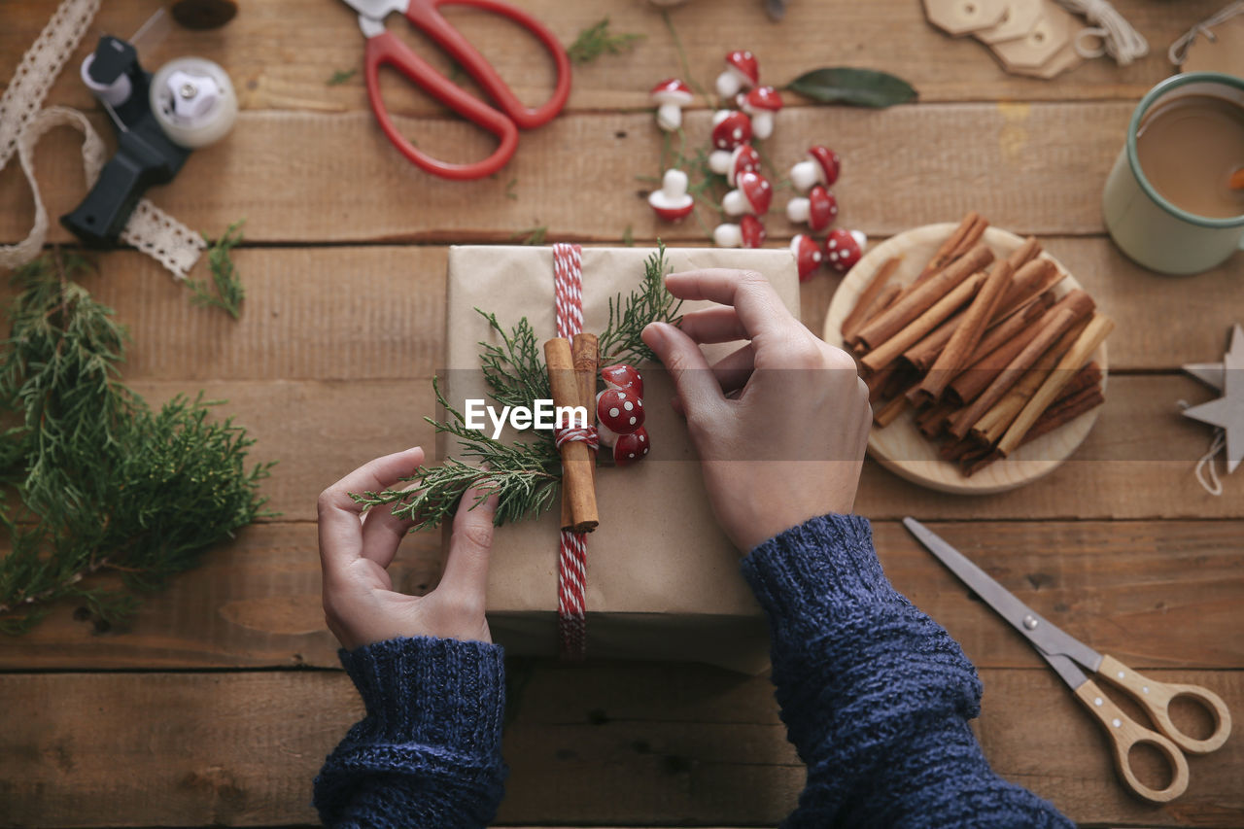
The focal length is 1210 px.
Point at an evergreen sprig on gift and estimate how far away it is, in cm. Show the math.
Position in the image: (519, 389)
Endpoints: (412, 526), (669, 269)
Size in pixels = √((669 − 412)² + (526 − 269)²) = 363 px
Actual size ≈ 18.0 cm
Depth = focal length × actual size / size in pixels = 1210 × 18.0 / 363 = 60.0 cm
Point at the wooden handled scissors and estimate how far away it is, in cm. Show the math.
Position in the image: (1105, 670)
Endpoints: (903, 521), (1207, 752)
Size in pixels = √((1207 − 903)² + (752 − 521)²) = 382 px
Actual size ≈ 22.2 cm
Depth = focal length × actual size / size in pixels = 1210 × 22.2 / 382 = 70.3 cm
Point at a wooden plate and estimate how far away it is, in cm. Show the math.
Position in the image: (905, 431)
Endpoints: (887, 239), (1004, 491)
Size in pixels = √((1004 − 887)² + (491 − 239)²) = 278 px
Actual size ≈ 16.6 cm
Depth = focal length × actual size / size in pixels = 1210 × 16.6 / 278 = 72.3 cm
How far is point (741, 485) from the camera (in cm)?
58.3
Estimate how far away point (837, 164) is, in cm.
76.4
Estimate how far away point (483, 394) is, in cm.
61.4
